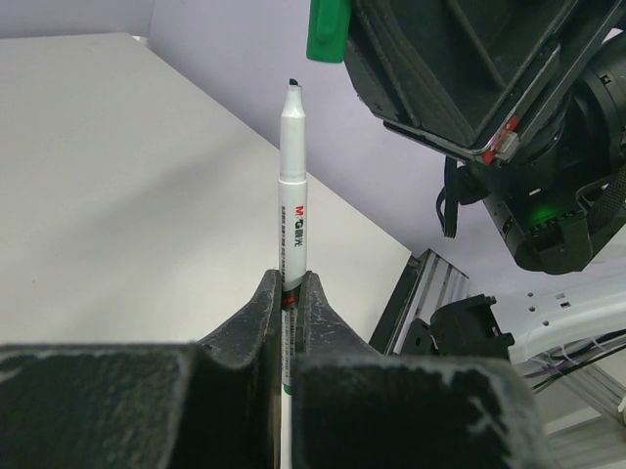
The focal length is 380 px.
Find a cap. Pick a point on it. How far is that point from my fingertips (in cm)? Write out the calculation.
Where the fingertips would meet: pixel (314, 285), depth ~ 14.9 cm
Cap: pixel (328, 29), depth ~ 10.2 cm
Ahead = object depth - fingertip depth = 10.2 - 14.9 = -4.7 cm
Right of the fingertips ~ 0.3 cm
Down from the fingertips ~ -7.5 cm
Straight-line distance = sqrt(ahead**2 + right**2 + down**2) = sqrt((-4.7)**2 + 0.3**2 + (-7.5)**2) = 8.9 cm
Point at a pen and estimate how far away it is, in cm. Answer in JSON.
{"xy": [293, 187], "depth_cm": 12.5}
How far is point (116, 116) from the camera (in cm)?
57.2
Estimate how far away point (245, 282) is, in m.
0.48
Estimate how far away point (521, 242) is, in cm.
25.8
